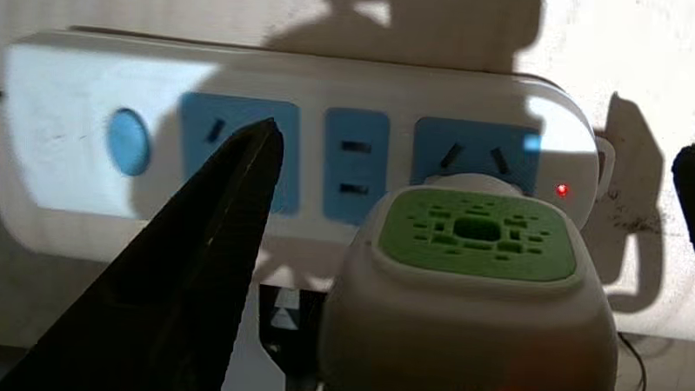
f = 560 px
Depth estimate for the surface at (152, 159), please. Answer in cm.
Answer:
Around 20.4 cm
What's the distance to the surface at (453, 163) from the camera position? Answer in cm.
Answer:
Around 18.1 cm
Work out how far the surface at (152, 159) is from the surface at (153, 341). Answer in cm.
Answer:
Around 13.8 cm
Any idea how far the surface at (113, 322) is from the surface at (453, 163)? Answer in cm.
Answer:
Around 12.3 cm
Need the farther of the surface at (14, 61) and the surface at (113, 322) from the camera.
Answer:
The surface at (14, 61)
Which is more close to camera, the surface at (287, 235) or the surface at (153, 341)?
Answer:
The surface at (153, 341)
At what distance from the camera does the surface at (637, 275) appear? Answer in cm.
Answer:
Around 20.4 cm
